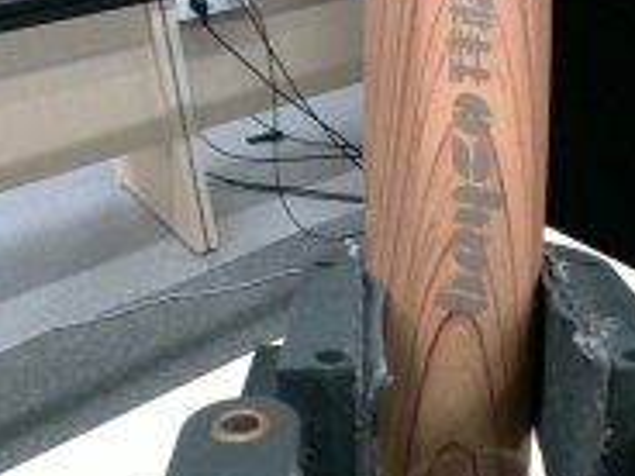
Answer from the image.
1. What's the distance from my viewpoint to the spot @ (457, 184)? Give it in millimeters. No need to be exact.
92
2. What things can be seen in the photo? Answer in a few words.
Wood-grain object, gripper jaws, cables, desk, floor
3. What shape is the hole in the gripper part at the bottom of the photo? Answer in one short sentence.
The hole is round.
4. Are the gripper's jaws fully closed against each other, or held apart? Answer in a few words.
Held apart, partly open
